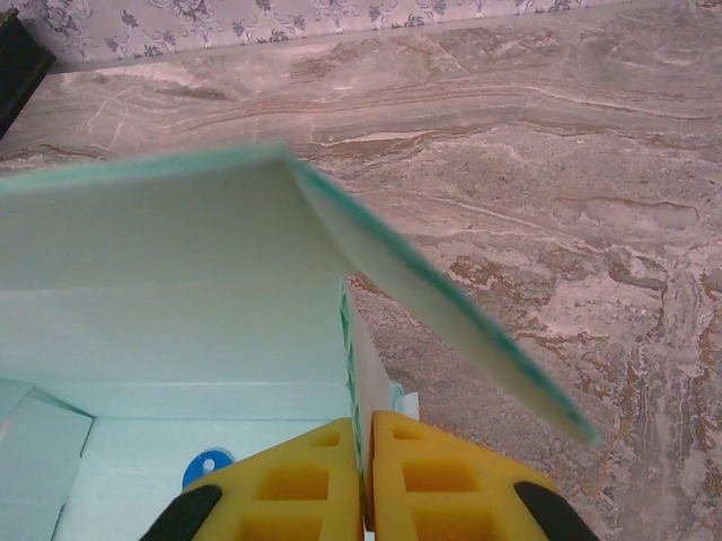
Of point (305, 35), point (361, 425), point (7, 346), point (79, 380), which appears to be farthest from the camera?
point (305, 35)

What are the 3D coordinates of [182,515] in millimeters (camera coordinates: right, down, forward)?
(-24, 32, 57)

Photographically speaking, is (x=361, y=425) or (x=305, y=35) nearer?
(x=361, y=425)

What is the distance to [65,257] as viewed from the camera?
88 mm

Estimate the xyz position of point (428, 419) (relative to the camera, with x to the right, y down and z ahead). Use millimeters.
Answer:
(28, 63, 187)

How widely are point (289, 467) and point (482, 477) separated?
30mm

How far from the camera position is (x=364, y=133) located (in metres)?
0.28

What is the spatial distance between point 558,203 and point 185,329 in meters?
0.20

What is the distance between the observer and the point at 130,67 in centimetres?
35.5

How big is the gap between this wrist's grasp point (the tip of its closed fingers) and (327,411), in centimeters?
8.5

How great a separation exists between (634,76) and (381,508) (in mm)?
318

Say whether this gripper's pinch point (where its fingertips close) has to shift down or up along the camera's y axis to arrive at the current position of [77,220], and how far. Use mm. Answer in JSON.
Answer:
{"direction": "up", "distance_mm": 44}

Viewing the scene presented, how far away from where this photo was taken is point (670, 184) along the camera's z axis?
0.761 feet

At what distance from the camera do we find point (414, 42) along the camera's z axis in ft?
1.06

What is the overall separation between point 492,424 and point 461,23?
29.1 cm

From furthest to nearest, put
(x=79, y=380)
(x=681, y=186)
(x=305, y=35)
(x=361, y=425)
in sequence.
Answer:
(x=305, y=35), (x=681, y=186), (x=79, y=380), (x=361, y=425)

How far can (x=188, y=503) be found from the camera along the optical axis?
6.0 centimetres

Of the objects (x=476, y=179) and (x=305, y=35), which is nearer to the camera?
(x=476, y=179)

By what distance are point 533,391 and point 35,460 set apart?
203mm

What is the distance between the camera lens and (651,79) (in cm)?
27.4

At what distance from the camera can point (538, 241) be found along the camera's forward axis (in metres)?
0.22

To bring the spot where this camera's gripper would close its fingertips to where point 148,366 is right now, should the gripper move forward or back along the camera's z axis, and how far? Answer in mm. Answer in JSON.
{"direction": "forward", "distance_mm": 49}

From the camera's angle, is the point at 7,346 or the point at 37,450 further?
the point at 37,450

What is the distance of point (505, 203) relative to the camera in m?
0.24

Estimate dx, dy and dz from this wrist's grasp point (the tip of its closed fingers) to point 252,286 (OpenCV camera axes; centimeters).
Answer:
(-2.5, -3.2, 0.1)

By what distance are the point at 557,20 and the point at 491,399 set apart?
282 millimetres

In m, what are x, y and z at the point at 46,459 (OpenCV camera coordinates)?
(-0.128, 0.077, 0.177)
